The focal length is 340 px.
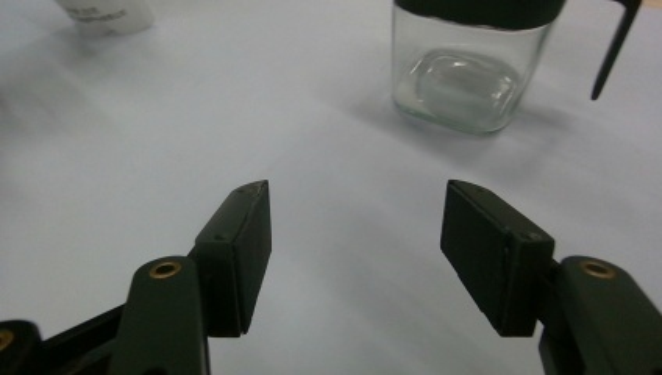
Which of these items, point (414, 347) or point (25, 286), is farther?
point (25, 286)

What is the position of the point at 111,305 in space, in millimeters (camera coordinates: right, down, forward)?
(-108, 58, 166)

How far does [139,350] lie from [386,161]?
0.160 meters

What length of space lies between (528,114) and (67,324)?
26.9 cm

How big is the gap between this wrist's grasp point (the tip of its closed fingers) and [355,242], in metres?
0.059

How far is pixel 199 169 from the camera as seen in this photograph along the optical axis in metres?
0.208

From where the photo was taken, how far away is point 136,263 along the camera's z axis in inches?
6.98

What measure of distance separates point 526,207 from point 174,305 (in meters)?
0.164

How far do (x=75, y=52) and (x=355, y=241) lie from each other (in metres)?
0.321

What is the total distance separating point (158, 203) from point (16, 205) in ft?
0.322

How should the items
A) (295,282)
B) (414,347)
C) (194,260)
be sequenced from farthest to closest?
(295,282) → (414,347) → (194,260)

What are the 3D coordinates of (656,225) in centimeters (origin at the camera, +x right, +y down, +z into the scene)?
(14.7, 1.7, 15.2)

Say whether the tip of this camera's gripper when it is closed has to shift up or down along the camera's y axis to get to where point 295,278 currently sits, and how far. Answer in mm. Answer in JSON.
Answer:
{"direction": "down", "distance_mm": 37}

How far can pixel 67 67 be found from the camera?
29.5 cm

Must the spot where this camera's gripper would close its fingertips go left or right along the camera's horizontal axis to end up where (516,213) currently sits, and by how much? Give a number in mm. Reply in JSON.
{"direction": "right", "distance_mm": 35}

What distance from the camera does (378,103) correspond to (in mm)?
219

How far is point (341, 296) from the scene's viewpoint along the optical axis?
0.154 metres

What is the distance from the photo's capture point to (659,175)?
6.52 inches

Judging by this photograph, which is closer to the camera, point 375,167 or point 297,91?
point 375,167

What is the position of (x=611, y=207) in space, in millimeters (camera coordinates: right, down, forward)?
(134, 10, 160)

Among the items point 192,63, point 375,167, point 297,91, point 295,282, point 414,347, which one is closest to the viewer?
point 414,347

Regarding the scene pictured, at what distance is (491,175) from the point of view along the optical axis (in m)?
0.178

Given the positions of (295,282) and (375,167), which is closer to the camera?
(295,282)

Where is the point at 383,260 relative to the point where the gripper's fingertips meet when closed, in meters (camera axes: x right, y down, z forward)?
(0.016, 0.028, 0.048)

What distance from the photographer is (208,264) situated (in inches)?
2.70

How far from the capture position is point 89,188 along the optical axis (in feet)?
0.694

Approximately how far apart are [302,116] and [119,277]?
13.8 cm
